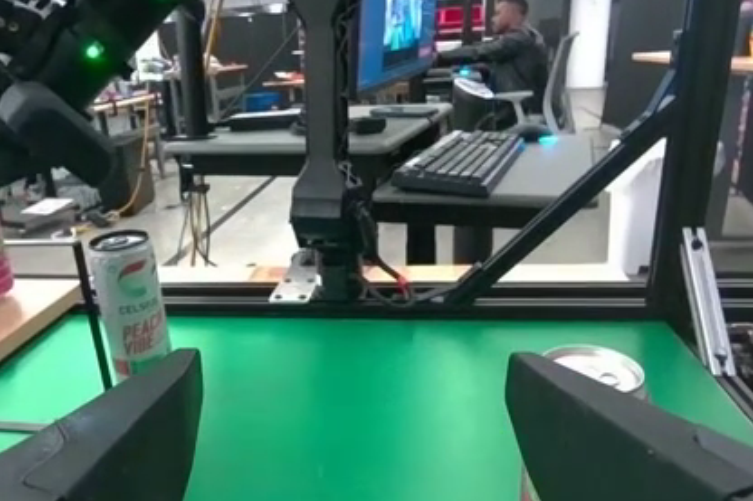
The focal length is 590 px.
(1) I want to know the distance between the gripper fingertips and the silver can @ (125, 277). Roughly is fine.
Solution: 43 cm
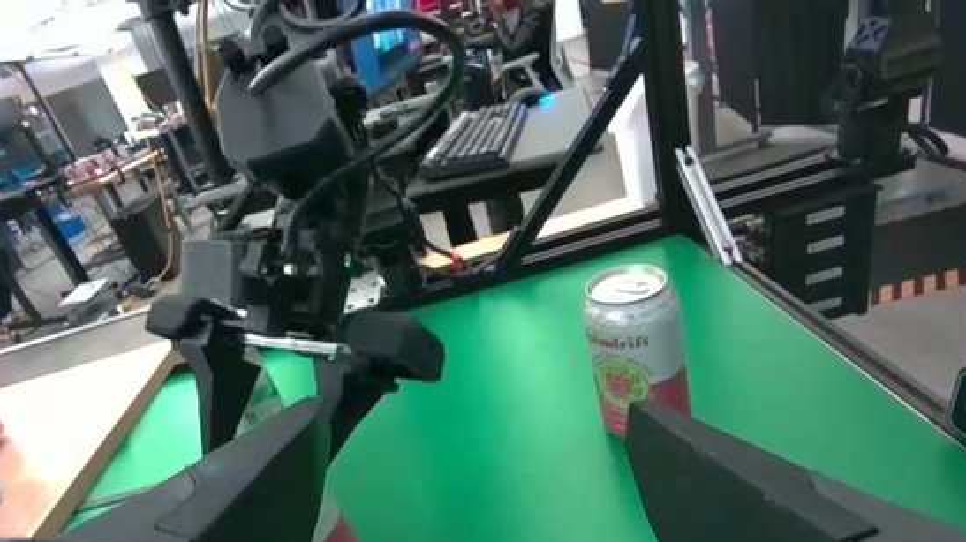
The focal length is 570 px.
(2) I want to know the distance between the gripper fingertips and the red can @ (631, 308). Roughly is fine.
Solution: 29 cm
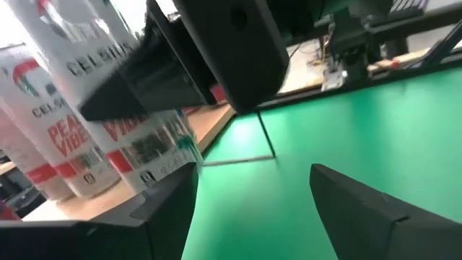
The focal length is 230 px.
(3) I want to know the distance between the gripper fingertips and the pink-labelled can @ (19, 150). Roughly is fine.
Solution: 26 cm
